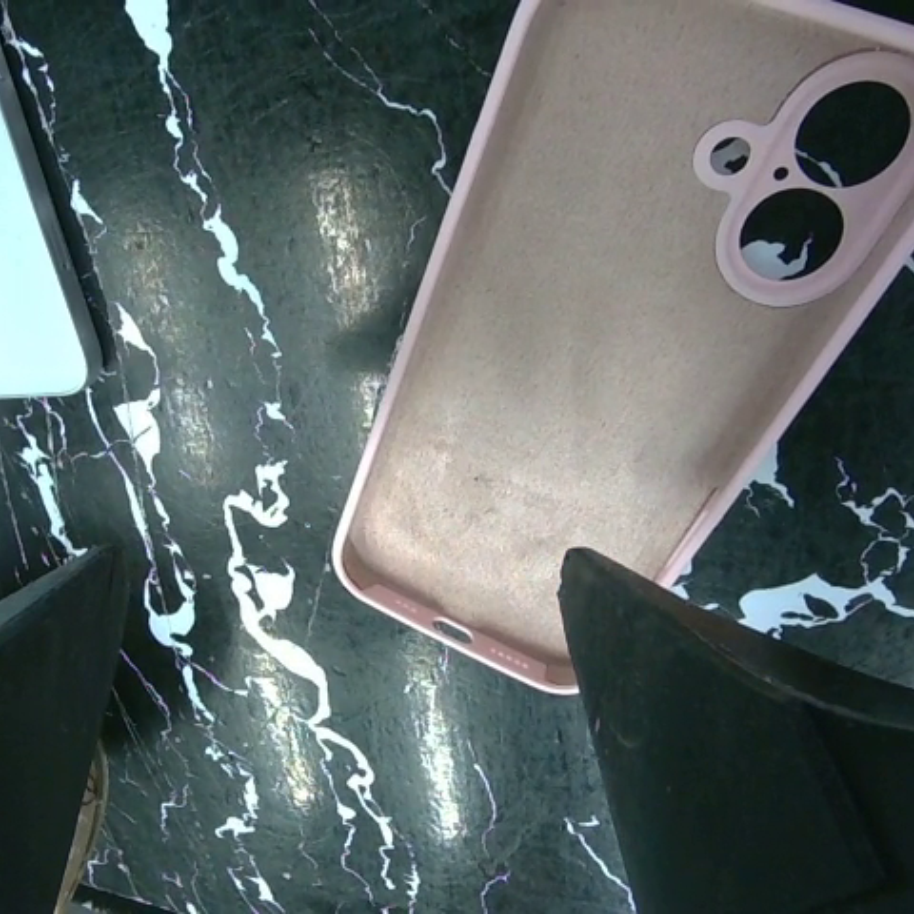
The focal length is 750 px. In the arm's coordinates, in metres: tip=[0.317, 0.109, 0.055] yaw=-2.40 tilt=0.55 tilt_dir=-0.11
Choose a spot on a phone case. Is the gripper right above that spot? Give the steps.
Phone case: at (606, 360)
Spot straight below the gripper: (407, 470)
Error right in the image ≈ 0.042 m
Error up in the image ≈ 0.034 m
Image right, in the arm's axes = (cos(yaw), sin(yaw)) = (cos(-2.40), sin(-2.40)) = (-0.737, -0.675)
Image up, in the arm's axes = (-sin(yaw), cos(yaw)) = (0.675, -0.737)
Move = error right * image right + error up * image up = 0.042 * (-0.737, -0.675) + 0.034 * (0.675, -0.737) = (-0.008, -0.053) m
New position = tip + move = (0.317, 0.109) + (-0.008, -0.053) = (0.309, 0.056) m
Length of the move = sqrt((-0.008)^2 + (-0.053)^2) = 0.054 m
Lined up (within 0.02 m)? 0.054 >= 0.02, so no
